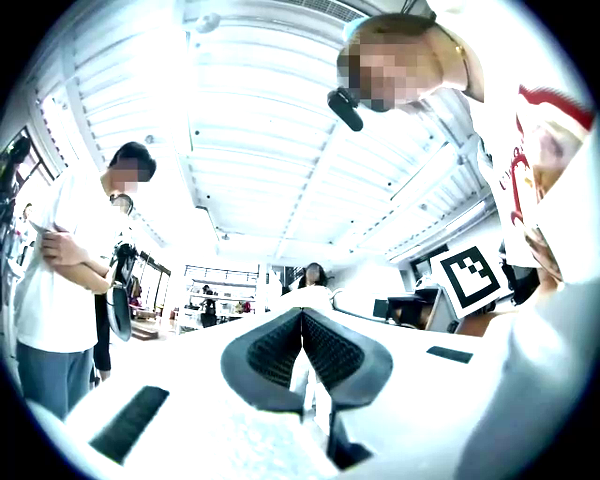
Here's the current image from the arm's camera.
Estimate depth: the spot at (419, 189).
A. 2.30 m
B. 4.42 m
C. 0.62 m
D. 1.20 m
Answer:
A
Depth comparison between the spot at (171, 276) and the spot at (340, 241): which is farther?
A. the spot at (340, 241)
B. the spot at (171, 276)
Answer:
B
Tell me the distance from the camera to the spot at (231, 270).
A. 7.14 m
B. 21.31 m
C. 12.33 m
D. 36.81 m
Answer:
A
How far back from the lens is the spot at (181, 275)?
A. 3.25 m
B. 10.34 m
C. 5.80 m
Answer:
C
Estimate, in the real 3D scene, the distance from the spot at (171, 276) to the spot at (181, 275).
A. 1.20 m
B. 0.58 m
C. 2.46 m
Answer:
B
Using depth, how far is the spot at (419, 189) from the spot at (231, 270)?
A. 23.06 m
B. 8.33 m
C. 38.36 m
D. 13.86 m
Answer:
B
